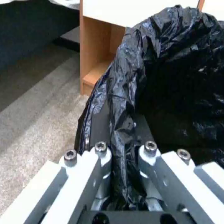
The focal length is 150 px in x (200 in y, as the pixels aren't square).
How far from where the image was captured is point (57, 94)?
0.72 meters

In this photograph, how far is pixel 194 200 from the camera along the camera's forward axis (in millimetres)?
62

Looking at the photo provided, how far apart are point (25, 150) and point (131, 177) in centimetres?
51.9

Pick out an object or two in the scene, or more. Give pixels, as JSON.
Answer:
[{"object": "crinkled black liner", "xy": [189, 77]}]

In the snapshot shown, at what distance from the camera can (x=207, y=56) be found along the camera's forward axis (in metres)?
0.17

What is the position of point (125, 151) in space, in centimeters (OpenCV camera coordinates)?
(0.8, 1.8, 9.4)

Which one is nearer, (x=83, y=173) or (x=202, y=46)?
(x=83, y=173)

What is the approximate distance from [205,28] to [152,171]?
0.421ft

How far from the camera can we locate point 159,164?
8.3 cm

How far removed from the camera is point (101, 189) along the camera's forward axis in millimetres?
92

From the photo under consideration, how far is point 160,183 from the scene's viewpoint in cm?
8.4

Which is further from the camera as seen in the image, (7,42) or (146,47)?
(7,42)

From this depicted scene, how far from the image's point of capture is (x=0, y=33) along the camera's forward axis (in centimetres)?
40.4

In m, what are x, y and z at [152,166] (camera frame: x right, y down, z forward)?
(0.022, 0.023, 0.088)

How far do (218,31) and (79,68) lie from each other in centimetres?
81.0

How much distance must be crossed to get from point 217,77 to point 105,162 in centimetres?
16.1

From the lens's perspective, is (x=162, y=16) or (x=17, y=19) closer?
(x=162, y=16)

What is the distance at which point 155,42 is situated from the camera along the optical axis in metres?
0.15
